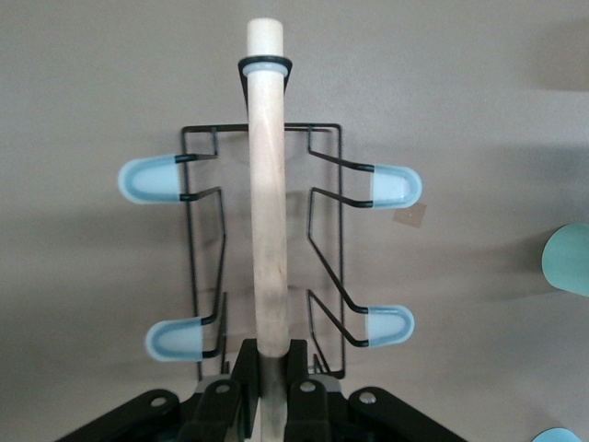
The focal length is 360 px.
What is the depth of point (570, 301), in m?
0.390
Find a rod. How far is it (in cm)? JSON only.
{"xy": [264, 31], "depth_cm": 12.4}
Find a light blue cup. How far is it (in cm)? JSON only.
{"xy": [565, 257], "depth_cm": 34.6}
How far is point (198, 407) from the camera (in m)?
0.106
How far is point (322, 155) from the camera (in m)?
0.313
